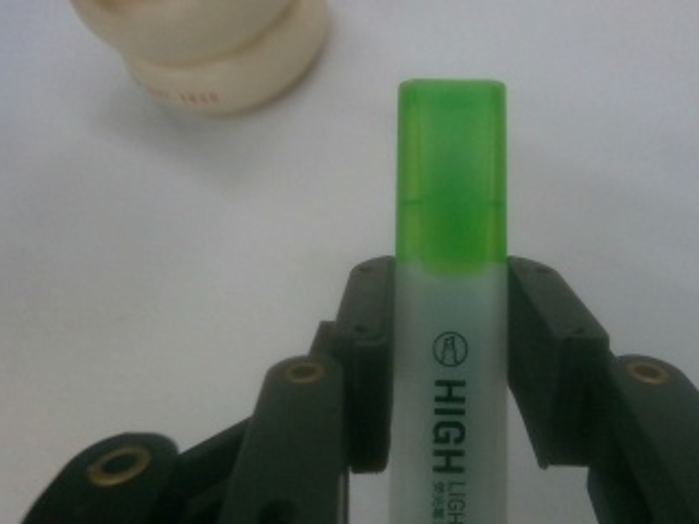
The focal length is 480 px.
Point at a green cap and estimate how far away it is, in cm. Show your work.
Position in the image: (451, 110)
Edges: (451, 81), (451, 271)
Span in the image = 271 - 81 = 190 px
Real span ~ 3.2 cm
Depth = focal length * real span / span in the image = 480 * 3.2 / 190 = 8.1 cm
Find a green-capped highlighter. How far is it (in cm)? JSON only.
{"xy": [448, 466], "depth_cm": 7.9}
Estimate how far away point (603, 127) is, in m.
0.203
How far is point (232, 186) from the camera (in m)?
0.217
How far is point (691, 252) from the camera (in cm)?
17.5
